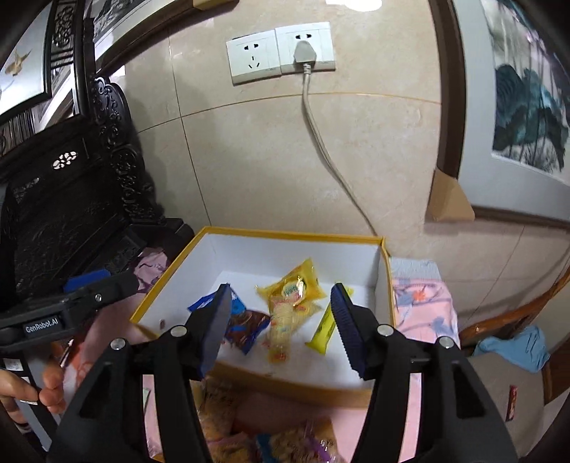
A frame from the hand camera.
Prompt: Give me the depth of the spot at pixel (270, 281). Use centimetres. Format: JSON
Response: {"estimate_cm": 42.3}

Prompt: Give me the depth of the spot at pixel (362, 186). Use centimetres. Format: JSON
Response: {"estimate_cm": 36.7}

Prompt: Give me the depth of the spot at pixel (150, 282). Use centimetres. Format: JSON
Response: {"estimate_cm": 44.7}

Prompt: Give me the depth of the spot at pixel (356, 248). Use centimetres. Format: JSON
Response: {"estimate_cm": 33.5}

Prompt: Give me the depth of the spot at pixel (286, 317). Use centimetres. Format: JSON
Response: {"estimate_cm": 32.4}

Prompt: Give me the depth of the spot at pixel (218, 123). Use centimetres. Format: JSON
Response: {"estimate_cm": 35.9}

